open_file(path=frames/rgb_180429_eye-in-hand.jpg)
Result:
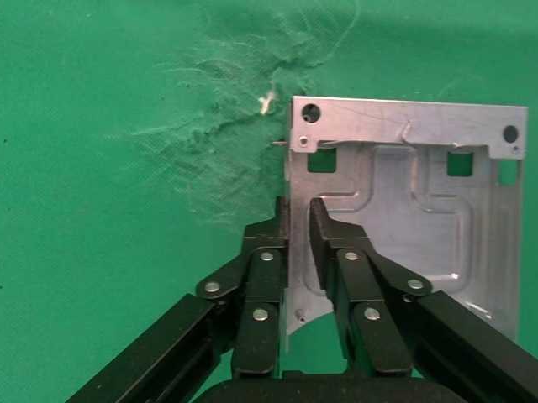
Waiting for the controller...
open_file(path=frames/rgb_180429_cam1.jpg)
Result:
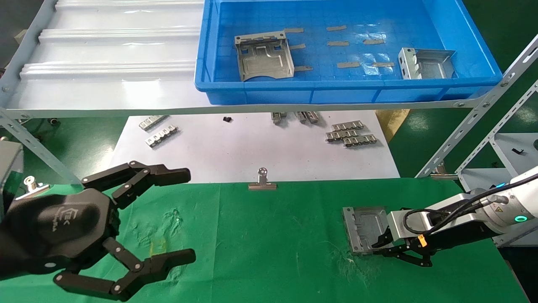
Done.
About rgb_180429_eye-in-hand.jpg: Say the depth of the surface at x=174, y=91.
It's roughly 0.174 metres from the lens.
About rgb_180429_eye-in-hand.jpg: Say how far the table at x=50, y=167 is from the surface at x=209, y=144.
Looks like 0.073 metres.
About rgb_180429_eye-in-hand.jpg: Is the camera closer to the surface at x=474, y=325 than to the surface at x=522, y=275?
yes
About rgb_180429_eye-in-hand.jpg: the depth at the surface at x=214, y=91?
0.176 metres, roughly.
